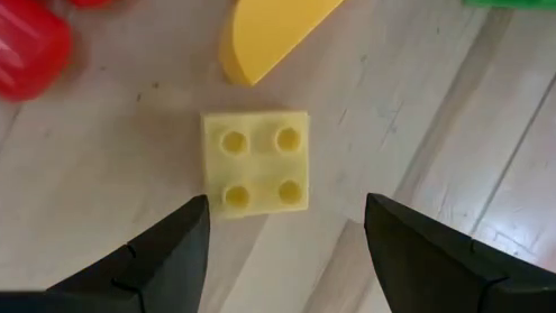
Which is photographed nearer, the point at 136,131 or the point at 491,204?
the point at 136,131

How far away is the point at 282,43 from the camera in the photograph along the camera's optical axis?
0.311ft

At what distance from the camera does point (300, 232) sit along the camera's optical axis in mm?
141

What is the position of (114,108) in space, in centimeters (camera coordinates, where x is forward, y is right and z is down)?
(11.5, -5.3, -1.5)

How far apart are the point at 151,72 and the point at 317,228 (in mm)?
83

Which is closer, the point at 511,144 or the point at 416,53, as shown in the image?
the point at 416,53

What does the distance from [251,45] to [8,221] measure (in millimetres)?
95

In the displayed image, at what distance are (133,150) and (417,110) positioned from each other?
0.107 metres

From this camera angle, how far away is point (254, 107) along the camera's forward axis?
0.127 metres

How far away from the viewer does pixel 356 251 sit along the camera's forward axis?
0.490 feet

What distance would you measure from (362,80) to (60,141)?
10.5cm

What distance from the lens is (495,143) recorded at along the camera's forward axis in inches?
6.23

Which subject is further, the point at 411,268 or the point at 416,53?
the point at 416,53

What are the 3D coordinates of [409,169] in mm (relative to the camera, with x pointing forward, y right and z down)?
(149, 52, 5)

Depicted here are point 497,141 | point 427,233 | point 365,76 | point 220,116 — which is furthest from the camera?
point 497,141

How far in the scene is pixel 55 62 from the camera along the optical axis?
9.3 centimetres

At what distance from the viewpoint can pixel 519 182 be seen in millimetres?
166

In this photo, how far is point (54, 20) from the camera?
9.0 cm

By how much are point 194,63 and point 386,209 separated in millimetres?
75

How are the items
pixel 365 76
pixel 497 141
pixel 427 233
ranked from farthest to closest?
pixel 497 141 → pixel 365 76 → pixel 427 233

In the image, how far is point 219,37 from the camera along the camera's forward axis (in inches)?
4.72

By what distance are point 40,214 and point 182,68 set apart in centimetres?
6.6

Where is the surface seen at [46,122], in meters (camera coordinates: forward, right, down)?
(0.110, -0.072, -0.010)
